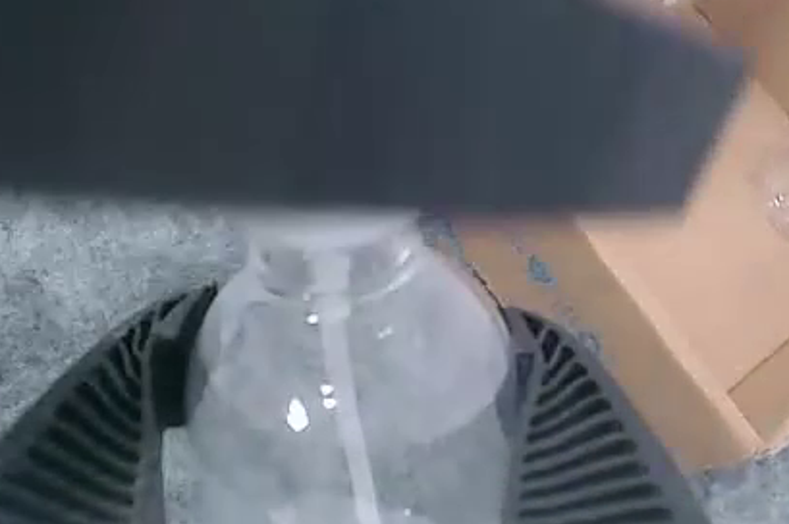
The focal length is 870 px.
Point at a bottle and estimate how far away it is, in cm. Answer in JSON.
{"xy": [348, 382], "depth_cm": 10.8}
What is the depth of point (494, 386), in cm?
11.5
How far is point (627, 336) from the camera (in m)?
0.212
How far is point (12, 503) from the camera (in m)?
0.085
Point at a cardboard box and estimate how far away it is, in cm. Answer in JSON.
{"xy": [734, 332], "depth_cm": 27.4}
